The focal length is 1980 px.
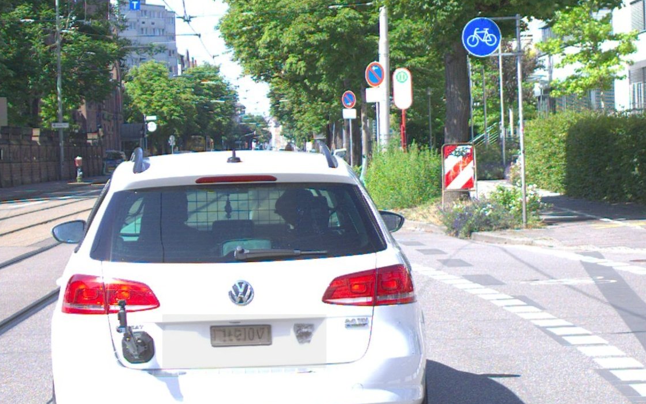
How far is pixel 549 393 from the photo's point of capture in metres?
11.5

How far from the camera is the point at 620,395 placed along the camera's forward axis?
37.5 feet

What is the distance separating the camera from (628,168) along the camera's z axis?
40.2 m

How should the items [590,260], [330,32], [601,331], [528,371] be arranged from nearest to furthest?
[528,371] < [601,331] < [590,260] < [330,32]

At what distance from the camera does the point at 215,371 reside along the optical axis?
26.5 ft

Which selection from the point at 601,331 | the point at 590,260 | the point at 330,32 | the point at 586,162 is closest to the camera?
the point at 601,331

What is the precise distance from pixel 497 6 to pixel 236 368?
91.3 ft

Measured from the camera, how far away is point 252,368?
8116mm

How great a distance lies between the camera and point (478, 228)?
30.8 m

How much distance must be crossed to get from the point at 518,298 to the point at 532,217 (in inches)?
521

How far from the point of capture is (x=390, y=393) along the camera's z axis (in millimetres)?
8001

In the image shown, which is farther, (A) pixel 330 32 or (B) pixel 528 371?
(A) pixel 330 32

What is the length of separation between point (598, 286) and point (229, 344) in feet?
38.6

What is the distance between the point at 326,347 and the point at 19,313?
10695 millimetres

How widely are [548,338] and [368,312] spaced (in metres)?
6.62

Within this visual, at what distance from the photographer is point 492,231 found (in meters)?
30.8

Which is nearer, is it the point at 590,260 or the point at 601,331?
the point at 601,331

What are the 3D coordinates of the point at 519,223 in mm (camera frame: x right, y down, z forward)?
(3029, 327, 30568)

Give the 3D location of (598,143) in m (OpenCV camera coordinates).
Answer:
(6.11, -1.29, 44.04)

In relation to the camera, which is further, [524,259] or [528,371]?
[524,259]

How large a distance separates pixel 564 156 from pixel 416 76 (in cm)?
929

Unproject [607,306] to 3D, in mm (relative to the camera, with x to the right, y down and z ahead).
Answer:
(2469, 896, 17247)

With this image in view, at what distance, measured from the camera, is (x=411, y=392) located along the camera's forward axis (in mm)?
8074
